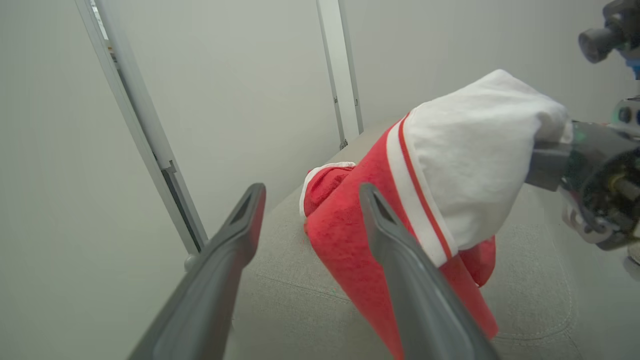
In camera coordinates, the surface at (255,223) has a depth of 9.2 centimetres.
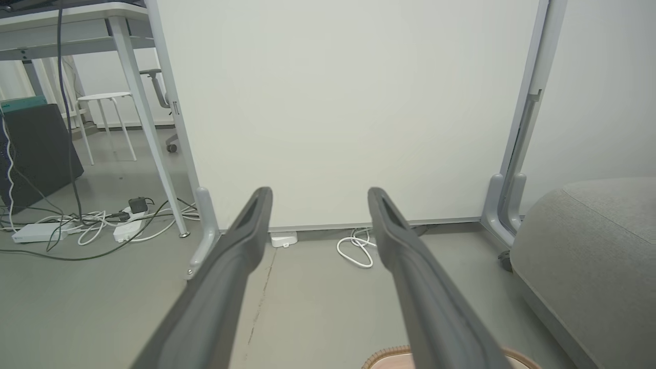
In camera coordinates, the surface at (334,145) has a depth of 75.4 centimetres.
